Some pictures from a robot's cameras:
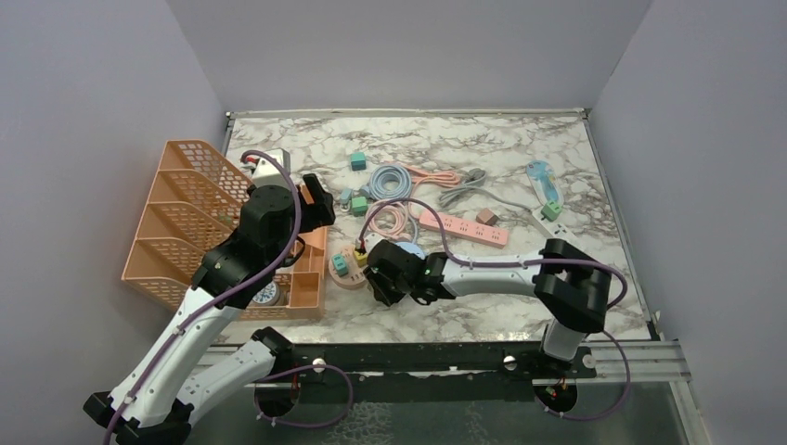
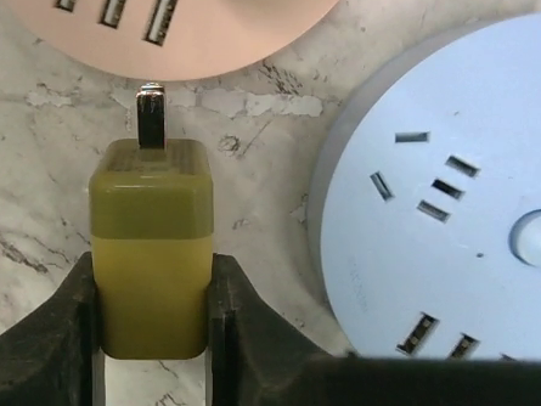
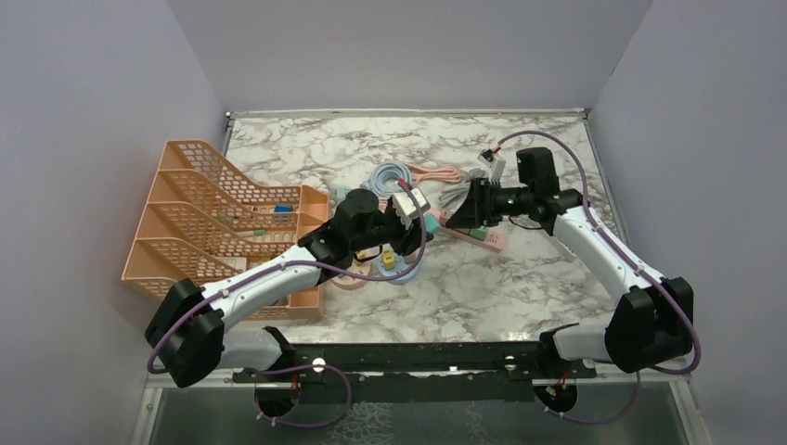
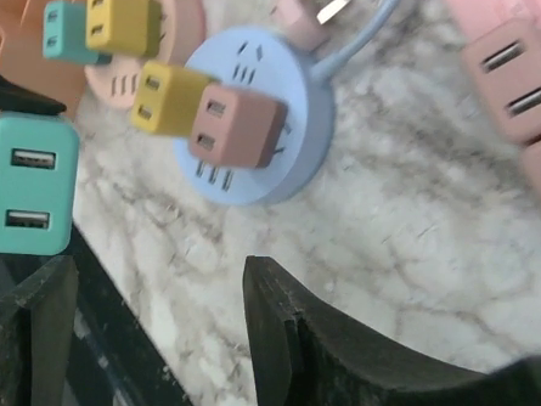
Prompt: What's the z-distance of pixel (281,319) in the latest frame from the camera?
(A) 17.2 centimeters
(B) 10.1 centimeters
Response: (B) 10.1 centimeters

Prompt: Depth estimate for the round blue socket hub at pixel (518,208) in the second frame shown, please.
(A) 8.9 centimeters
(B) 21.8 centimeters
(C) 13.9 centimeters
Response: (C) 13.9 centimeters

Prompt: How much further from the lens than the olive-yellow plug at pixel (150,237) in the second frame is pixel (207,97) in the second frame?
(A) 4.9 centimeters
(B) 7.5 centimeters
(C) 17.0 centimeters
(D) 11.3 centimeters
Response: (A) 4.9 centimeters

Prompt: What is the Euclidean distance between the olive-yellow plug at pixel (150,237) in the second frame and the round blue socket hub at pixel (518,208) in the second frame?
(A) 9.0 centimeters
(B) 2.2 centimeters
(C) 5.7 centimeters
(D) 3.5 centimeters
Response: (A) 9.0 centimeters

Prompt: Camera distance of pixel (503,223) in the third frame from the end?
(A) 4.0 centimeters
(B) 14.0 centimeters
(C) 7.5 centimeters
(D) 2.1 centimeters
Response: (B) 14.0 centimeters

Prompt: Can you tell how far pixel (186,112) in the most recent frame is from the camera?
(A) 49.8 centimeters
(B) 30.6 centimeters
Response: (B) 30.6 centimeters

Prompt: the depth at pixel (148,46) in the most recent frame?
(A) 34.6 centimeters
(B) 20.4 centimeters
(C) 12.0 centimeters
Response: (A) 34.6 centimeters

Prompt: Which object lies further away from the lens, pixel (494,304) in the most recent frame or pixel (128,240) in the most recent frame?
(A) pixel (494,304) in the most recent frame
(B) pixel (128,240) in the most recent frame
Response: (B) pixel (128,240) in the most recent frame

